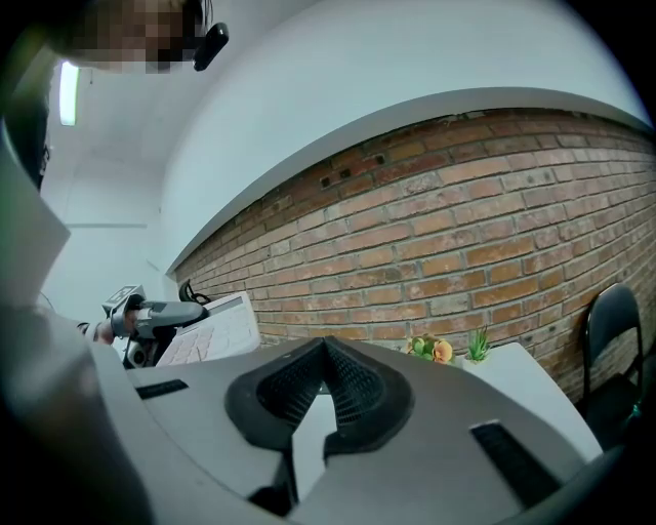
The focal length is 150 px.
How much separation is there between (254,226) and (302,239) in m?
0.304

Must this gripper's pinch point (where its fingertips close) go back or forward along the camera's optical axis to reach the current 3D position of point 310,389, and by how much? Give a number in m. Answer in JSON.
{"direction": "back", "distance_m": 0.021}

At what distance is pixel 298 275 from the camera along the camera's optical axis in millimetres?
591

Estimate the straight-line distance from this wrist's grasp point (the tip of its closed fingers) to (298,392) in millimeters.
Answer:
42

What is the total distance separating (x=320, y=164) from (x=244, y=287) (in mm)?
703

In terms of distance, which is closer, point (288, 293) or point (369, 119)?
point (369, 119)

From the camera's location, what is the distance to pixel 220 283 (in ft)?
2.968

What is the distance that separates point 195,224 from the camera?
74.4 centimetres

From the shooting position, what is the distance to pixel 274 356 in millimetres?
78

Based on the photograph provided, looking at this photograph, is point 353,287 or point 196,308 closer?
point 196,308

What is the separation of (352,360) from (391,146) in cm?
56.1

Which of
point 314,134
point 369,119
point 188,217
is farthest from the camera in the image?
point 188,217

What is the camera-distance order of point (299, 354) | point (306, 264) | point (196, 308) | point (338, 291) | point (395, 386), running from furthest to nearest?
point (306, 264)
point (338, 291)
point (196, 308)
point (299, 354)
point (395, 386)

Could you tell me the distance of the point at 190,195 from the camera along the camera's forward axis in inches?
30.00

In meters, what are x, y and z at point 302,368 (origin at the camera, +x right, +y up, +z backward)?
(-0.015, -0.064, -0.080)

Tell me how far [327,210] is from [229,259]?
0.686 m

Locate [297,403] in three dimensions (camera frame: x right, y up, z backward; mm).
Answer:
(-18, -86, -73)

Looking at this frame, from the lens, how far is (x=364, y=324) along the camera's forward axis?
0.484m

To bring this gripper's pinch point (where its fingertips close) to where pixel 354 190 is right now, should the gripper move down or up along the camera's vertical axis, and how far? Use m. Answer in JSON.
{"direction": "up", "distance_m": 0.281}

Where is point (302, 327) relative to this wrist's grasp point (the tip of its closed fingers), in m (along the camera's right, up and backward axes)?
(-0.098, -0.222, -0.493)

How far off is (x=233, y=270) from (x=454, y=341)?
3.452ft

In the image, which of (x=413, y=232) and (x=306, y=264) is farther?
(x=306, y=264)

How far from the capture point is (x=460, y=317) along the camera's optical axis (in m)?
0.348

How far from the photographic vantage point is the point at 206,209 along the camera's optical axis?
0.661 meters

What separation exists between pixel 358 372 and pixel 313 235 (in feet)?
1.669

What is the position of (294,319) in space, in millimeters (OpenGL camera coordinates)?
(-142, -246, -616)

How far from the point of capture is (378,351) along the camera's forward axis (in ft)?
0.281
